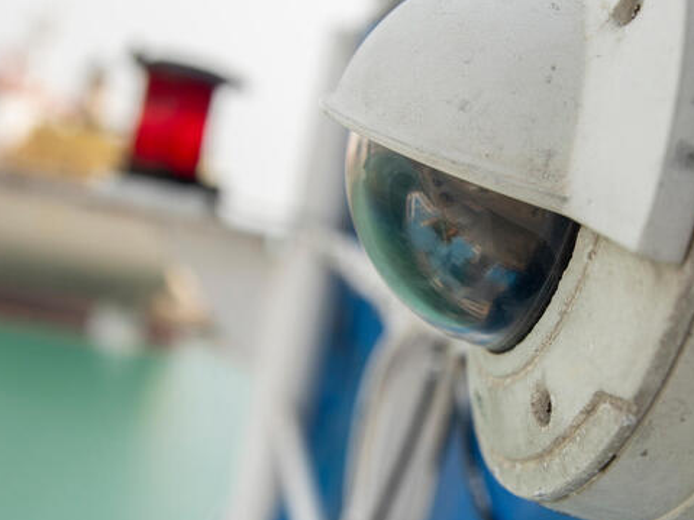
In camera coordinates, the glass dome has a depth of 24.0 cm.
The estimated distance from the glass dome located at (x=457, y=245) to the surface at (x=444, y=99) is 4.1 cm.
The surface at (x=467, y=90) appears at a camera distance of 21.9 cm.
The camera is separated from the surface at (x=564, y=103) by 21.7 cm.
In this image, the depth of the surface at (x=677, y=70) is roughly 18.9 cm.
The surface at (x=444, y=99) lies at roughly 22.1 cm from the camera.
